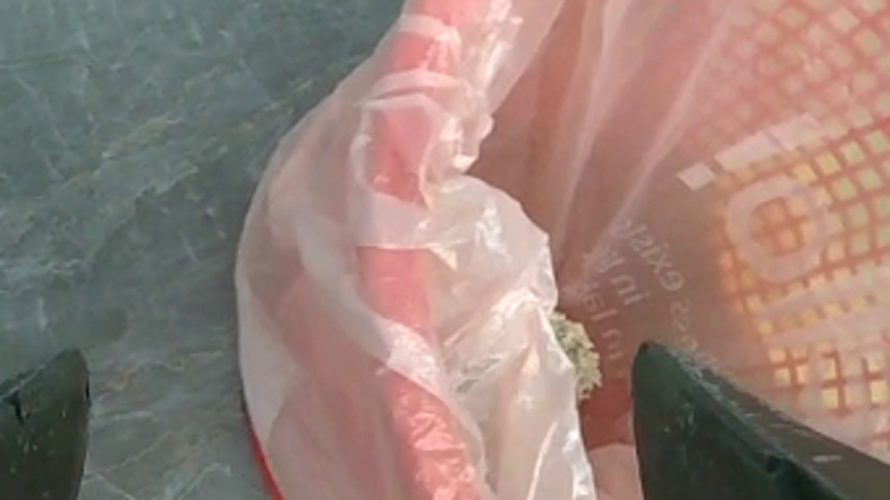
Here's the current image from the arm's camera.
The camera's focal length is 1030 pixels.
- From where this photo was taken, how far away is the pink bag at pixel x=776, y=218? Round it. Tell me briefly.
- Depth: 38 centimetres.
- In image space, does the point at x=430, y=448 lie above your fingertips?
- Nope.
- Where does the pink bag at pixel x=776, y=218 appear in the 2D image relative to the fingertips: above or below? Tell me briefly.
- In the 2D image, the pink bag at pixel x=776, y=218 is above the fingertips.
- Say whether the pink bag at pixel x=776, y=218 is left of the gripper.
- nope
